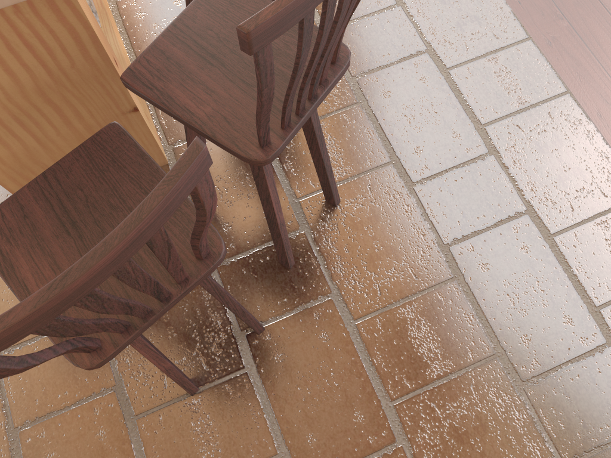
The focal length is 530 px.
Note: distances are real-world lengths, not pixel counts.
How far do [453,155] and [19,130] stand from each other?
1.55 m

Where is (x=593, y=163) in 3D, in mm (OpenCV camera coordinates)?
(1140, -258, 2091)

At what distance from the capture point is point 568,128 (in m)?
2.15

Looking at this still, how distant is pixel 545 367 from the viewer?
1828 millimetres

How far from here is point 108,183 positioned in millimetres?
1148

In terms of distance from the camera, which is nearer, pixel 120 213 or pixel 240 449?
pixel 120 213

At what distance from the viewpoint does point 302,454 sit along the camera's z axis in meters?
1.74

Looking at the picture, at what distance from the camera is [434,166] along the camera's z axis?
6.88 ft

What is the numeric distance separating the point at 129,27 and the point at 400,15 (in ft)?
3.95

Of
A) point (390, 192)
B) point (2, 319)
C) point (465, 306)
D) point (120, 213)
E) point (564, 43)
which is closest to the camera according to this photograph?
point (2, 319)

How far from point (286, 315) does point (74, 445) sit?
2.71 feet

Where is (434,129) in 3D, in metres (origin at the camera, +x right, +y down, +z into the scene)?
(0.53, -0.40, 2.16)

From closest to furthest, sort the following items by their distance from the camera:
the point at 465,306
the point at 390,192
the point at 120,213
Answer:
the point at 120,213, the point at 465,306, the point at 390,192

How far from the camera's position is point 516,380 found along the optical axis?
5.95 ft

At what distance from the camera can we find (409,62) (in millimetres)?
2271

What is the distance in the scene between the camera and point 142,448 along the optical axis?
69.2 inches

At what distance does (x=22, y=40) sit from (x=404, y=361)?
1505 mm

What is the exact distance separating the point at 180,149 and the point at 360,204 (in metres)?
0.76

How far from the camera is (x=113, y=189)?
1143 millimetres

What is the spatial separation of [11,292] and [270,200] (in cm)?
112

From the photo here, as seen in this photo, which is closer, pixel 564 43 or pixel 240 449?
pixel 240 449

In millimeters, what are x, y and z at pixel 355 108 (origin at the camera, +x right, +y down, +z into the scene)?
(207, -501, 2196)

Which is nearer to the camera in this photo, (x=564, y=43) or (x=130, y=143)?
(x=130, y=143)
